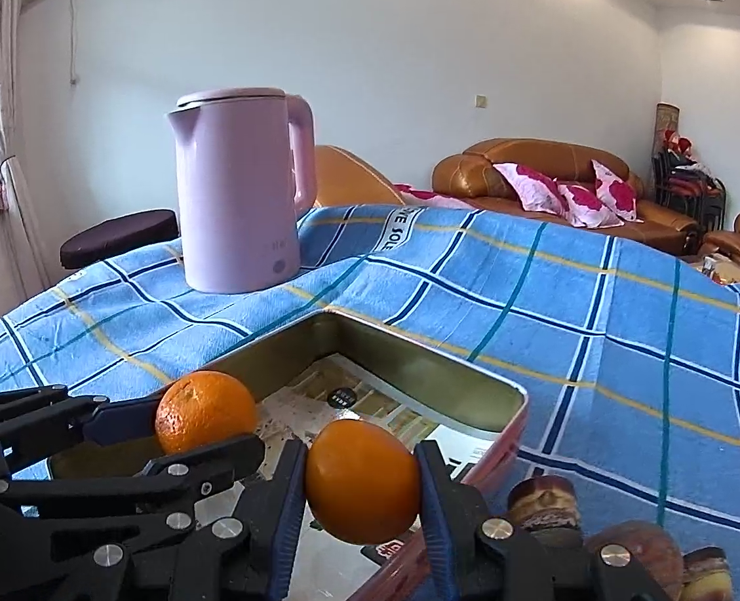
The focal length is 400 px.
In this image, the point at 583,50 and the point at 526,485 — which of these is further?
the point at 583,50

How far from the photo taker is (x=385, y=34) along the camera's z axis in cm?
208.7

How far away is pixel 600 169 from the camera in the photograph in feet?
8.63

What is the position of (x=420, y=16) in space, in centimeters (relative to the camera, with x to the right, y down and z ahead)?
(33.2, -184.1, 210.0)

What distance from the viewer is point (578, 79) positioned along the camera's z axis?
2.66 metres

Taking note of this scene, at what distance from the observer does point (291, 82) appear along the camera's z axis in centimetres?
202.4

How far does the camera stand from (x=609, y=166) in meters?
2.75

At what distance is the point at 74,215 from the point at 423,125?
216.6 cm

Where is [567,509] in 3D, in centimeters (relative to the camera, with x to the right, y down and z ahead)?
(8.2, 8.3, 13.4)

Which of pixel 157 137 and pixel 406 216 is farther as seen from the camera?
pixel 157 137

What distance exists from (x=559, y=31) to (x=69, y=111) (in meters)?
3.41

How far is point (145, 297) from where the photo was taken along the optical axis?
0.40 m

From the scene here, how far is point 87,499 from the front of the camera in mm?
81

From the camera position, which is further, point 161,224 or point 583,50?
point 583,50

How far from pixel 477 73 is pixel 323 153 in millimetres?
1762

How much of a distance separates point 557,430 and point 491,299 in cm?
16.6

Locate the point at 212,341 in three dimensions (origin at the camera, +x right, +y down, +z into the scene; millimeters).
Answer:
(-125, 31, 301)

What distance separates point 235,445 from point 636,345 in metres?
0.32

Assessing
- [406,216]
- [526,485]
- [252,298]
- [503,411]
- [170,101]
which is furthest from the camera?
[170,101]

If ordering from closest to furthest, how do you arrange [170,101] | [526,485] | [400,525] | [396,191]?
[400,525] → [526,485] → [396,191] → [170,101]

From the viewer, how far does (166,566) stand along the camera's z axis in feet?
0.19

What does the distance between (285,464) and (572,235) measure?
0.38 m

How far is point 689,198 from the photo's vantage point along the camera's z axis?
8.817ft
